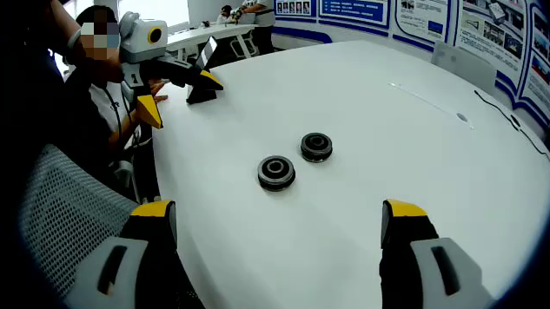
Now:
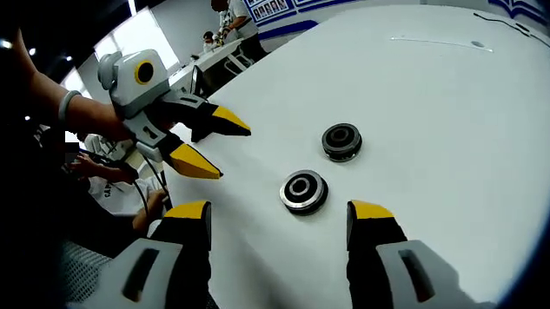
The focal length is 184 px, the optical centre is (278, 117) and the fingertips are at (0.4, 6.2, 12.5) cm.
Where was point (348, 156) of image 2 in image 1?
[318, 159]
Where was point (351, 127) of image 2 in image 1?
[327, 138]
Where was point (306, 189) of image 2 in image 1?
[279, 170]
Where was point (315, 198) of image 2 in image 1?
[284, 179]
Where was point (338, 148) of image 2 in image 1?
[312, 150]
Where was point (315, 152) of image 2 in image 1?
[293, 147]
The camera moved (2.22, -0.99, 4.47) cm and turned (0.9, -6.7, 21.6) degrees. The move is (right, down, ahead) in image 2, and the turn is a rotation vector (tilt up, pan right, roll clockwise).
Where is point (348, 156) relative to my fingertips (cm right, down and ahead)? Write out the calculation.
Match in image 1: (318, 159)
Lens distortion: too large to triangulate
Depth by eye ≈ 17.6 cm
Right of the camera ≈ 7.2 cm
Down from the camera ≈ 4.1 cm
Offset = (right, down, depth) - fingertips = (7.2, 4.1, 17.6) - (0.4, 6.2, 12.5) = (6.8, -2.1, 5.1) cm
Between the fingers? no
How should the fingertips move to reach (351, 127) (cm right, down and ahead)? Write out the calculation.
Match in image 1: (327, 138)
Lens distortion: small
With the camera's turn undone = (327, 138) rotated by (-0.9, 6.7, -21.6) degrees = (356, 117)
Disparity in y = 117 - 127 = -10 px
Pixels from centre = 117 - 117 = 0 px
Depth = (focal length · move down - pixels from centre · move ahead) / disparity = (184 · (-0.99) - 0 · 4.47) / (-10) = (-182.16 - 0) / (-10) = -182.16 / (-10) = 18.2 cm
Right of the camera ≈ 7.6 cm
Down from the camera ≈ 1.0 cm
Offset = (right, down, depth) - fingertips = (7.6, 1.0, 18.2) - (0.4, 6.2, 12.5) = (7.2, -5.2, 5.7) cm
Between the fingers? no
